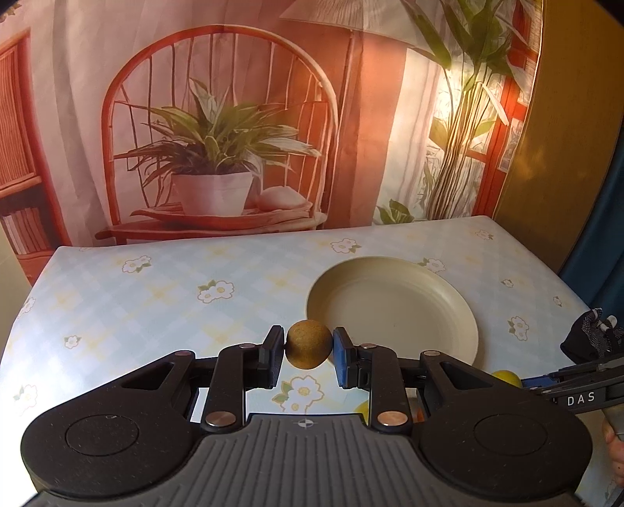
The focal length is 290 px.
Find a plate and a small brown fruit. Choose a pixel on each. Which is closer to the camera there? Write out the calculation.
Plate: at (461, 312), depth ≈ 30.7 cm
Small brown fruit: at (308, 344), depth ≈ 13.6 cm
Comparison: 13.6 < 30.7
Closer: small brown fruit
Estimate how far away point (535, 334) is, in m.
0.309
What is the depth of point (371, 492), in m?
0.038
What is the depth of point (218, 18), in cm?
30.4
